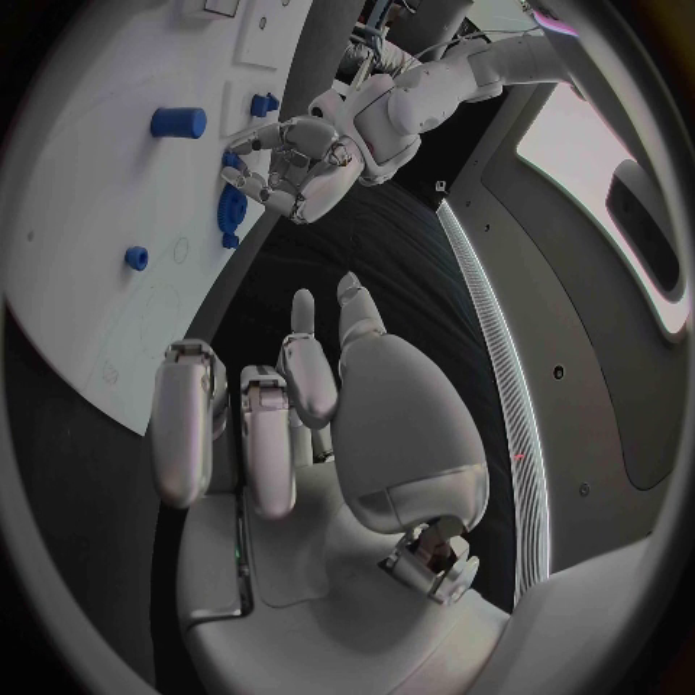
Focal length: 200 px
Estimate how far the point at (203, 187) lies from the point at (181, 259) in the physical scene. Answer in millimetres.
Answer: 65mm
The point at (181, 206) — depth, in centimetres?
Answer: 12.7cm
